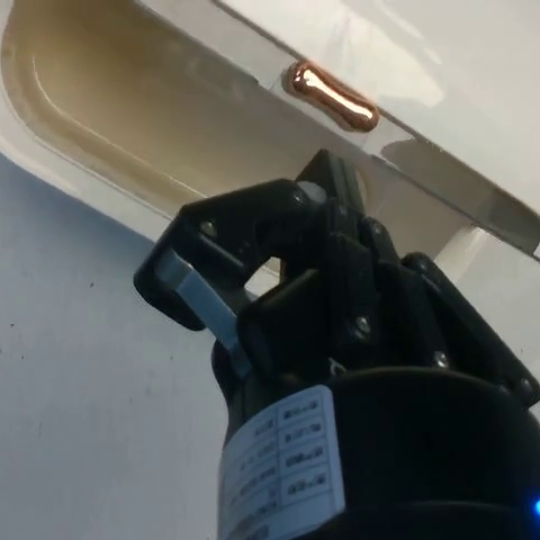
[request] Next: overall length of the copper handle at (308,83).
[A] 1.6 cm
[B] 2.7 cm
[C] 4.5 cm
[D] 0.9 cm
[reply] C
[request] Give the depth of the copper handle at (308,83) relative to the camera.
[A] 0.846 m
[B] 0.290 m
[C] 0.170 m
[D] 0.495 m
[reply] B
